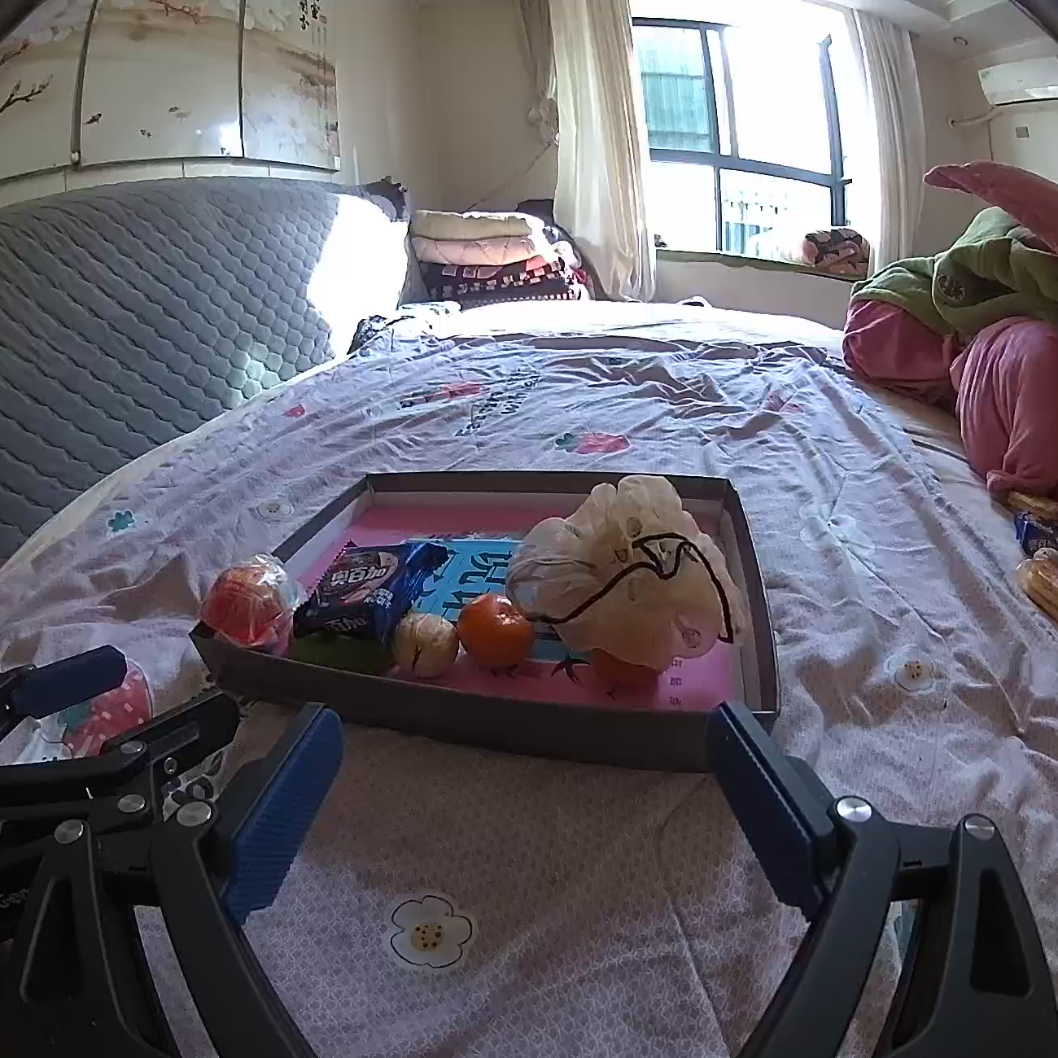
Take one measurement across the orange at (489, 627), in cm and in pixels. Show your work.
Actual size ~ 3.8 cm
Edge pixels: (467, 603), (520, 662)
Size in the image = sqrt((520 - 467)**2 + (662 - 603)**2) = 79 px
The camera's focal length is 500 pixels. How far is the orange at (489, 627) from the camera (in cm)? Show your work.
Depth = focal length * actual size / size in the image = 500 * 3.8 / 79 = 24.1 cm
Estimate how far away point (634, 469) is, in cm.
45.1
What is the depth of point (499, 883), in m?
0.162
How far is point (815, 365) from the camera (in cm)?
71.6
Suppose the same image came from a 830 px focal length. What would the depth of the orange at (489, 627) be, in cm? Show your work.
Depth = focal length * actual size / size in the image = 830 * 3.8 / 79 = 39.9 cm
